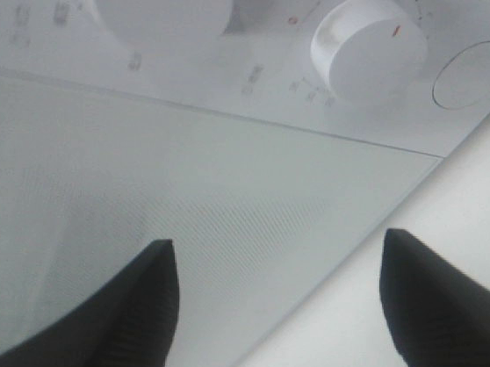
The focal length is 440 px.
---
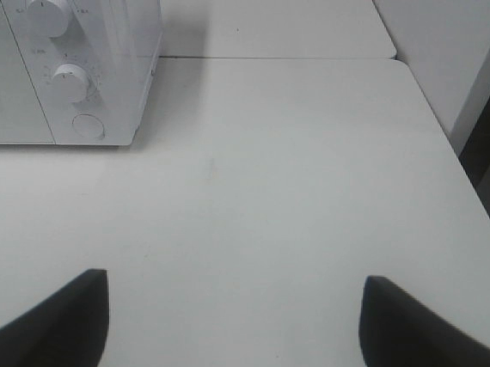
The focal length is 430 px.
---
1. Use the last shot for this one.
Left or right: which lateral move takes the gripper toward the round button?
left
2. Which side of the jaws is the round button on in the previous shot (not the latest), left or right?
right
